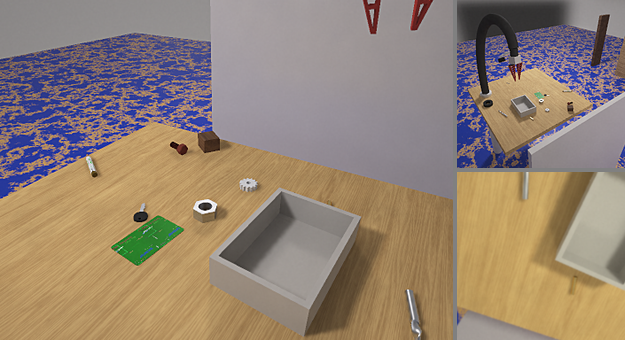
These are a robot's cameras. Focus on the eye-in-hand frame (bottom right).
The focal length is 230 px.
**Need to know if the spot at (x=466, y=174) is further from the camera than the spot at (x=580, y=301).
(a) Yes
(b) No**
(b) No

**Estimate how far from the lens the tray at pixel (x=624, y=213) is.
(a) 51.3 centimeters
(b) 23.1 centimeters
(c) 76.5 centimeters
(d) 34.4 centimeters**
(d) 34.4 centimeters

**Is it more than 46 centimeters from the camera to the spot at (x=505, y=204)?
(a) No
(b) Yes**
(a) No

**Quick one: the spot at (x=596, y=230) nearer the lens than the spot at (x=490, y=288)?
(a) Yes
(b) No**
(a) Yes

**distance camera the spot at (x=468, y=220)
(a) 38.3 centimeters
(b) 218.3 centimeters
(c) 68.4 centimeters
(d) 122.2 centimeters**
(a) 38.3 centimeters

